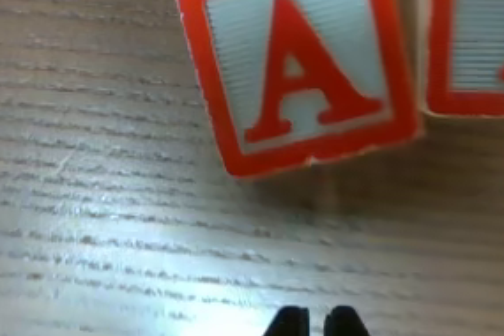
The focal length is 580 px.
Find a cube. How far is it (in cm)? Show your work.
Location: (290, 15)
Opposite edges: (198, 82), (400, 34)
Size in pixels = √((400 - 198)² + (82 - 34)²) = 208 px
True size ≈ 2.9 cm
Distance = focal length · true size / size in pixels = 580 · 2.9 / 208 = 8.1 cm
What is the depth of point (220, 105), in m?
0.08
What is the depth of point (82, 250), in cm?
11.7
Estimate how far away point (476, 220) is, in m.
0.12
